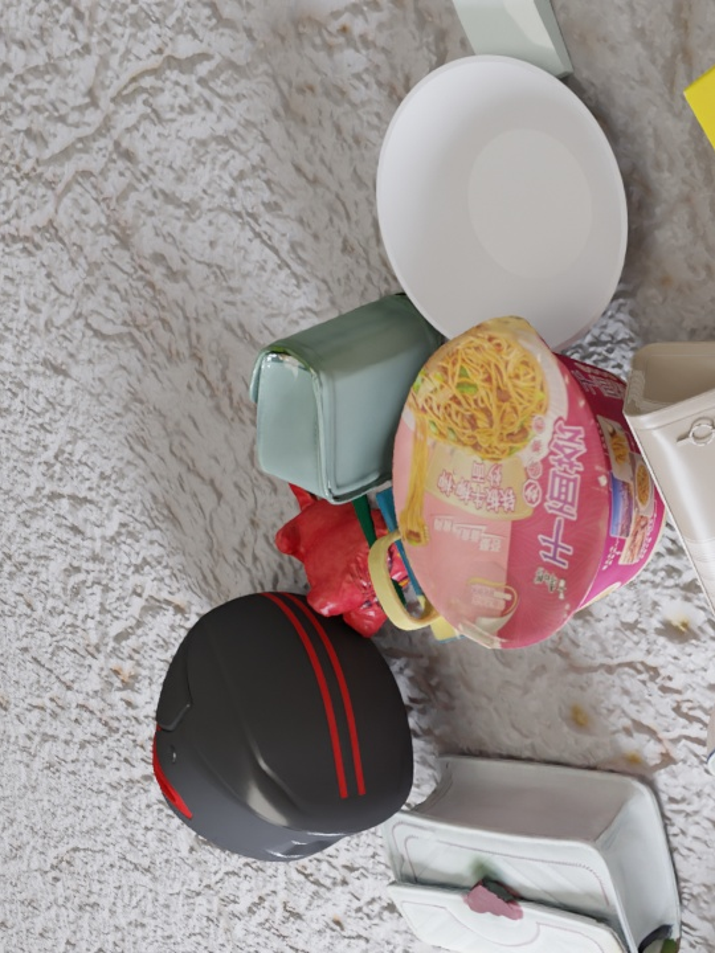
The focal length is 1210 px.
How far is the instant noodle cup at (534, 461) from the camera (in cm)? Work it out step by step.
Opposite edges: (515, 316), (515, 648)
True span ≈ 19.0 cm
Span in the image = 648 - 316 = 332 px
Depth = focal length · true span / span in the image = 1210 · 19.0 / 332 = 69.2 cm
